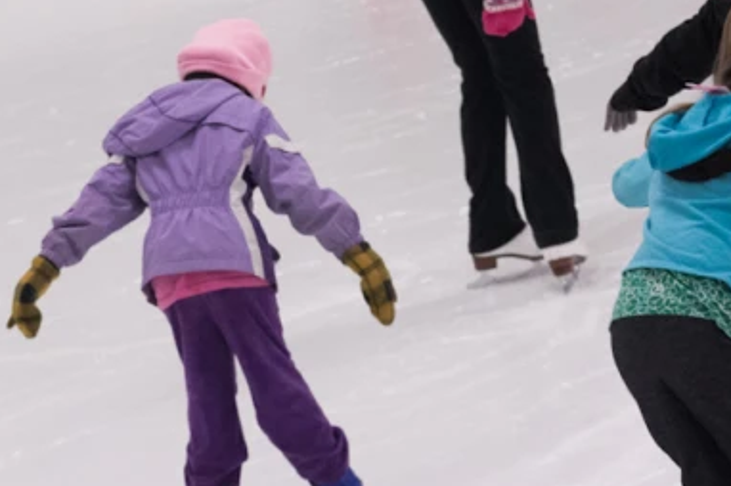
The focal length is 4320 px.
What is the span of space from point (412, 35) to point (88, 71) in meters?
1.37

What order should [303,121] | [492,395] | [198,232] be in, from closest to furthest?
1. [198,232]
2. [492,395]
3. [303,121]

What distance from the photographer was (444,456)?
7407 millimetres

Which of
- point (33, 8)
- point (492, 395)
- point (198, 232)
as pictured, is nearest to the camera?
point (198, 232)

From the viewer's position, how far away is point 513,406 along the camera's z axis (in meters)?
7.73

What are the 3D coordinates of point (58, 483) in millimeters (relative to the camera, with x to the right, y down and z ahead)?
(-557, 436, 7829)

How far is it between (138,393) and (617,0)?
5473 mm

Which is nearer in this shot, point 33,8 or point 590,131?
point 590,131

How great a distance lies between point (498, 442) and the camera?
7425 millimetres

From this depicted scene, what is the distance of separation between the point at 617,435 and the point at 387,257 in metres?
2.66

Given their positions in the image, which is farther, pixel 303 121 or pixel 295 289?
pixel 303 121

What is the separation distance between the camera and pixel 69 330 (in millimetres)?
9647

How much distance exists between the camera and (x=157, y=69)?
14.7 m

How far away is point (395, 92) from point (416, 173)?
1.75 m

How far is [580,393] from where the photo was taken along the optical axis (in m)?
7.73

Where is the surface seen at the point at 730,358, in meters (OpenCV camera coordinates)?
(0.45, 0.14, 5.30)

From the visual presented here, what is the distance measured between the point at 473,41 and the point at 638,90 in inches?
114

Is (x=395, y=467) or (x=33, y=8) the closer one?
(x=395, y=467)

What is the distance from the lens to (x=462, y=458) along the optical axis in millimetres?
7357

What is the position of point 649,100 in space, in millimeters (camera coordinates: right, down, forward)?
(416, -209, 6337)

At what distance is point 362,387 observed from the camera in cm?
832

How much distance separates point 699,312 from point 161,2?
1191 centimetres

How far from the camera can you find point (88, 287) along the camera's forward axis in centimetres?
1026
